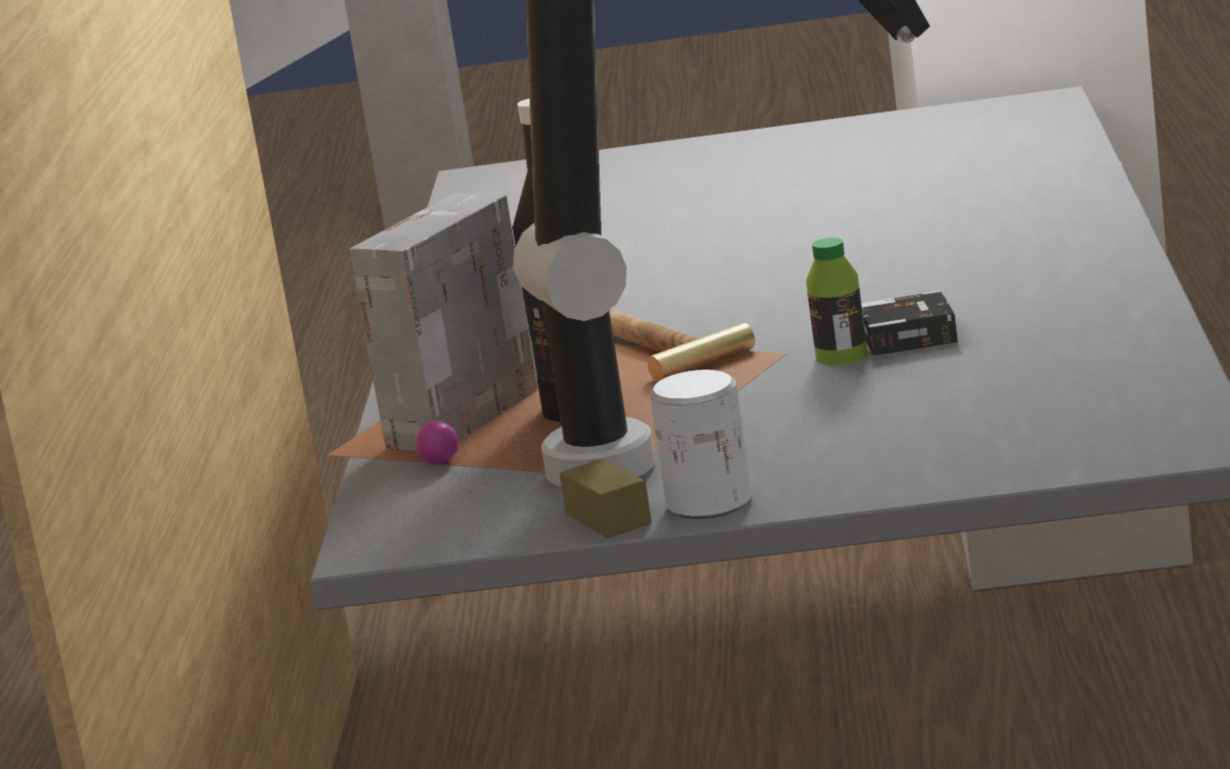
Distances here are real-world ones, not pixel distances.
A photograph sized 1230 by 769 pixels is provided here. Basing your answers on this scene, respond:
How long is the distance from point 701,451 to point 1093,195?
35.51 inches

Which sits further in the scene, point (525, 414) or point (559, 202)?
point (525, 414)

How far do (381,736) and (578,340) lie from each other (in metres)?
1.320

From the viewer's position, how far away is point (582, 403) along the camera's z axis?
260.9 centimetres

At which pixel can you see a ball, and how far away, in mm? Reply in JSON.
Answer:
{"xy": [436, 442], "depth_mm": 2713}

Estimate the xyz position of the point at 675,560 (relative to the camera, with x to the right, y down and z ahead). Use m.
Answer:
(0.051, 0.148, 2.504)

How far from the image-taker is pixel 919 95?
3.718 meters

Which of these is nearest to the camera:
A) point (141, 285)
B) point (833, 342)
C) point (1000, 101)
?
point (833, 342)

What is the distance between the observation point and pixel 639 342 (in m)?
2.958

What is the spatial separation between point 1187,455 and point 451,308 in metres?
0.699

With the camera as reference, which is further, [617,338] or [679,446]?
[617,338]

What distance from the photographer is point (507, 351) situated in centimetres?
284.7

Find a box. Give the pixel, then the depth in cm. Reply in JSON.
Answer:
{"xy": [444, 317], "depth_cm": 275.8}

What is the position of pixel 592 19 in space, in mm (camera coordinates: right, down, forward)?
(-19, -310, 2527)

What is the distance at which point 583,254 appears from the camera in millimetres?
2554

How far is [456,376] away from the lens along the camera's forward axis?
2780 millimetres

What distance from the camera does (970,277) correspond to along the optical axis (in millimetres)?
3030

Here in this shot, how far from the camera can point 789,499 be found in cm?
253.5

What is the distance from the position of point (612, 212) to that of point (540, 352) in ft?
2.243
